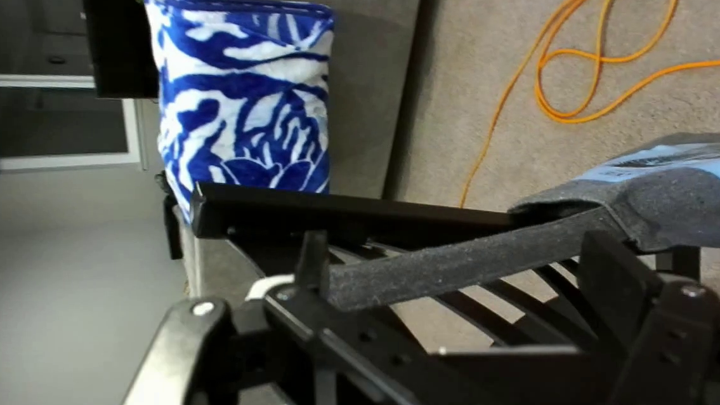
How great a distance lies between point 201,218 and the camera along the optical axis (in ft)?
0.838

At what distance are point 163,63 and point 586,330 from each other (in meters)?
1.170

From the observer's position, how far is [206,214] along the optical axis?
0.255m

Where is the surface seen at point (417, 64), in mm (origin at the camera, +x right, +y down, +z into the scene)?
(199, -479, 1614)

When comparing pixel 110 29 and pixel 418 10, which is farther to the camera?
pixel 110 29

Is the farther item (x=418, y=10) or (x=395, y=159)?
(x=395, y=159)

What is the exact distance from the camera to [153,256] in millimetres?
4119

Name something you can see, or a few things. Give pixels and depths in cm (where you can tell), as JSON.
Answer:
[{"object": "looped orange cord", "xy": [572, 119]}, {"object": "back post", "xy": [342, 213], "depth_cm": 28.9}, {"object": "blue-and-white towel", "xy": [246, 96], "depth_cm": 114.1}]

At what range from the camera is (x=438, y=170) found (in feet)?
5.142

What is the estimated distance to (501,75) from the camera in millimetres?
1276

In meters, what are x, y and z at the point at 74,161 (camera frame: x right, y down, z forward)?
(-2.487, -0.357, 4.122)

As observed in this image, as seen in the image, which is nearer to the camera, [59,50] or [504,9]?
[504,9]

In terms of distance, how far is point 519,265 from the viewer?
0.782 feet

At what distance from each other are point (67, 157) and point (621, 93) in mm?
4412

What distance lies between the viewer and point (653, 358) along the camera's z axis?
85 millimetres

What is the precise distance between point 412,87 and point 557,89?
0.627m

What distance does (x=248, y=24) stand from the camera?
1060mm

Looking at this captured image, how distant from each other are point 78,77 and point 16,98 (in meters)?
0.502
